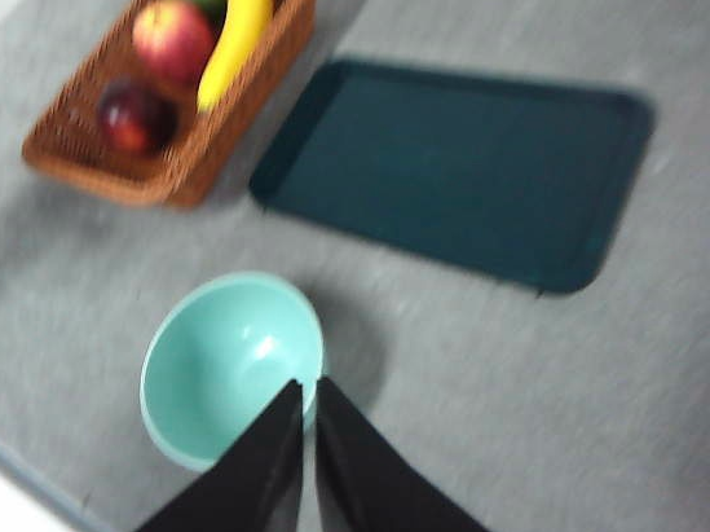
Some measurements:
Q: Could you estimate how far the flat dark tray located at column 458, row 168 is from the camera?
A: 42.0 cm
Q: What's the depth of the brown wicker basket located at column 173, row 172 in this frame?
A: 43.9 cm
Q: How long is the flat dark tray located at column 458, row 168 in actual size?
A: 27.0 cm
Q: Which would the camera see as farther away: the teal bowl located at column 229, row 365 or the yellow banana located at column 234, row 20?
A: the yellow banana
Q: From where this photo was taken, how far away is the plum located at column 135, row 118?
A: 49.7 cm
